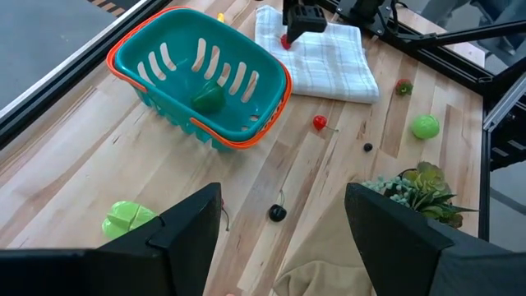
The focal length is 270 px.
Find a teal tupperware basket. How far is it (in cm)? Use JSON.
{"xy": [183, 50], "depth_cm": 44.3}
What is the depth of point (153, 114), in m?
0.427
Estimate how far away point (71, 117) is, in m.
0.394
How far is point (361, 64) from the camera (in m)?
0.560
